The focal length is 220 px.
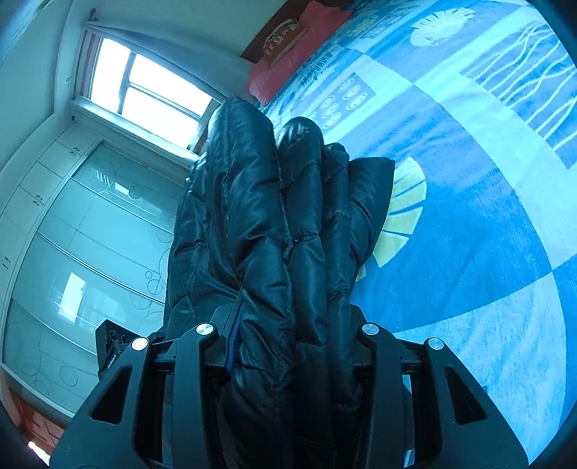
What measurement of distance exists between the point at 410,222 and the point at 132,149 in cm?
274.9

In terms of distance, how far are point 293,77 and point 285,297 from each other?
4.050ft

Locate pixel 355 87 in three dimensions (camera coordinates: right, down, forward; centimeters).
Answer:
(10.8, -23.6, 28.9)

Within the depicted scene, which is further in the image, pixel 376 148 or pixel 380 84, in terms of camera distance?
pixel 380 84

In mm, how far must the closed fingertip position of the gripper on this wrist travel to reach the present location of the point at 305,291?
43

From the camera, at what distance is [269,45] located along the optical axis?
1.007 meters

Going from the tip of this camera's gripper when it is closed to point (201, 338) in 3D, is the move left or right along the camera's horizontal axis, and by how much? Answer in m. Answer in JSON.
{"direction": "left", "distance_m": 0.032}

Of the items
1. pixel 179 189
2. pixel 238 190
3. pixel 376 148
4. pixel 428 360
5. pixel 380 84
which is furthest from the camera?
pixel 179 189

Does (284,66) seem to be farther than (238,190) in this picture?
Yes

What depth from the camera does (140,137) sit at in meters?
1.790

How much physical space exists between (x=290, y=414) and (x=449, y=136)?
194 millimetres

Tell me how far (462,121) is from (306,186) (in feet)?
0.438

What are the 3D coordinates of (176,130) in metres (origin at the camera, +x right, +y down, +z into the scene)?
(-1.240, -1.137, 2.039)

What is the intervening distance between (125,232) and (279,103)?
6.421 ft

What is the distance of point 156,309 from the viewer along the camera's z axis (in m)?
1.741

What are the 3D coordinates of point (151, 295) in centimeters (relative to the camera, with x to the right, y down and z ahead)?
(-130.5, 58.7, 175.8)

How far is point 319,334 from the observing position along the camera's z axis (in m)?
0.078

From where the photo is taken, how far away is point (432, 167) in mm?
129

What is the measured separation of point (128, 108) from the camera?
1719 mm

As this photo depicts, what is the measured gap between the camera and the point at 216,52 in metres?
1.207

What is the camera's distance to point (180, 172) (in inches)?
88.99

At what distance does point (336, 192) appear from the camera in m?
0.118

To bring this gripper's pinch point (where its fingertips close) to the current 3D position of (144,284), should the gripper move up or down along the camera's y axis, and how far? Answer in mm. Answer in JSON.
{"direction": "down", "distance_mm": 442}

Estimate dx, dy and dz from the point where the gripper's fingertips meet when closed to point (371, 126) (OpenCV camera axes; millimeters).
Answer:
(90, -154, 81)

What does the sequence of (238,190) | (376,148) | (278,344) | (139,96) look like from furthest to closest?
(139,96)
(376,148)
(238,190)
(278,344)

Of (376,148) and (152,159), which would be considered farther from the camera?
(152,159)

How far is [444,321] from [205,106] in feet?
7.800
